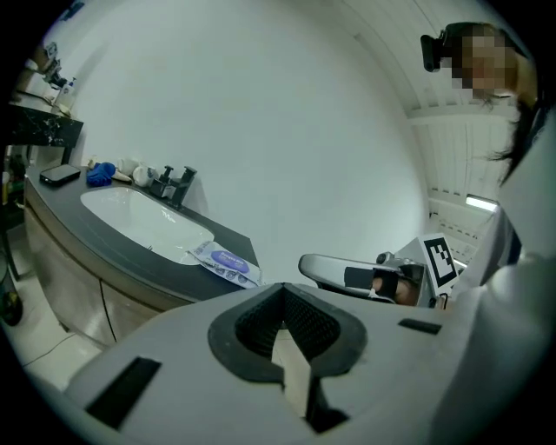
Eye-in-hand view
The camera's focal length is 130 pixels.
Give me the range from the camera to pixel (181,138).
about 0.451 metres
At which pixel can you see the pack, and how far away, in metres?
(228,262), 0.339 metres
